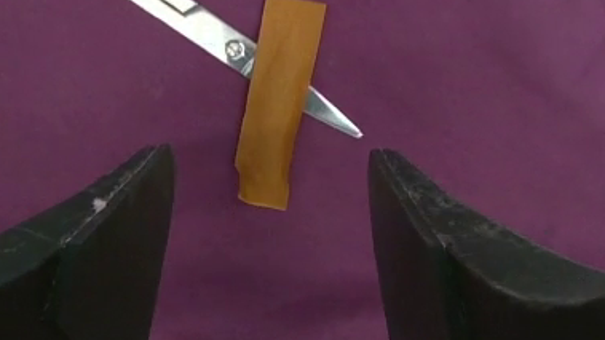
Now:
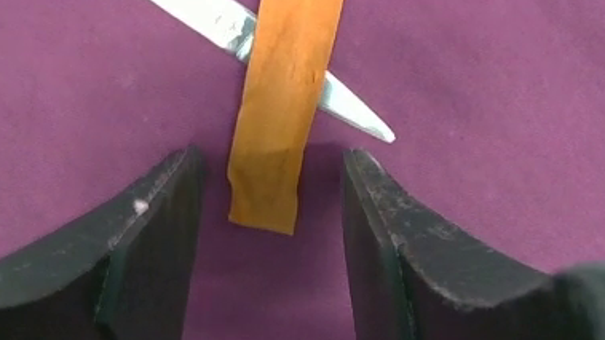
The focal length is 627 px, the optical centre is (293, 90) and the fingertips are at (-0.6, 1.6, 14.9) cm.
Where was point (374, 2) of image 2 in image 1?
[344, 32]
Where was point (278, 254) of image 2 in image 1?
[275, 225]
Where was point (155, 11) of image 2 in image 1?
[180, 40]
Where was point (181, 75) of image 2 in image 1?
[199, 88]
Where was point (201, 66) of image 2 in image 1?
[215, 81]
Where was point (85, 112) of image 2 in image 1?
[125, 117]
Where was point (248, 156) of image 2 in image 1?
[250, 150]
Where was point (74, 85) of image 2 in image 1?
[117, 96]
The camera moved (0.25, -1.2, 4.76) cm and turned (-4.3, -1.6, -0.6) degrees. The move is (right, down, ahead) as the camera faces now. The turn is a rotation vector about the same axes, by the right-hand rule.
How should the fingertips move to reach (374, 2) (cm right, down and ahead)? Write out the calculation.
In image 1: (344, 32)
Lens distortion: small
With the camera's turn undone = (344, 32) rotated by (4.3, 1.6, 0.6) degrees = (363, -15)
Parallax in y = -15 - 2 = -17 px
Pixels from centre = -15 - 90 = -105 px
Depth = (focal length * move down - pixels from centre * move ahead) / parallax = (627 * (-1.2) - (-105) * 4.76) / (-17) = (-752.4 - (-499.8)) / (-17) = -252.6 / (-17) = 14.9 cm
Right of the camera = (x - centre x) * depth / focal length = (374 - 293) * 14.9 / 627 = 1.9 cm
Down from the camera = (y - centre y) * depth / focal length = (2 - 90) * 14.9 / 627 = -2.1 cm
From the fingertips = (right, down, depth) - fingertips = (1.9, -2.1, 14.9) - (-0.6, 1.6, 14.9) = (2.5, -3.7, 0.0) cm
Between the fingers? no
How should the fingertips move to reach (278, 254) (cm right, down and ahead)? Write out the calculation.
In image 1: (275, 225)
Lens distortion: small
With the camera's turn undone = (275, 225) rotated by (4.3, 1.6, 0.6) degrees = (291, 176)
Parallax in y = 176 - 254 = -78 px
Pixels from centre = 176 - 90 = 86 px
Depth = (focal length * move down - pixels from centre * move ahead) / parallax = (627 * (-1.2) - 86 * 4.76) / (-78) = (-752.4 - 409.36) / (-78) = -1161.76 / (-78) = 14.9 cm
Right of the camera = (x - centre x) * depth / focal length = (278 - 293) * 14.9 / 627 = -0.4 cm
Down from the camera = (y - centre y) * depth / focal length = (254 - 90) * 14.9 / 627 = 3.9 cm
From the fingertips = (right, down, depth) - fingertips = (-0.4, 3.9, 14.9) - (-0.6, 1.6, 14.9) = (0.2, 2.3, 0.0) cm
Between the fingers? maybe
